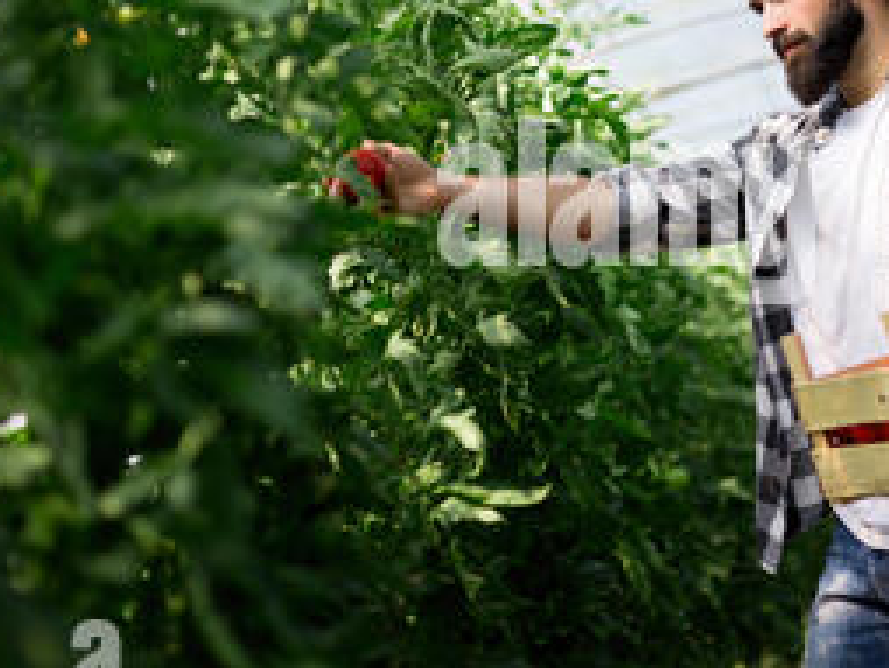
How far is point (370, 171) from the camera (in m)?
1.711
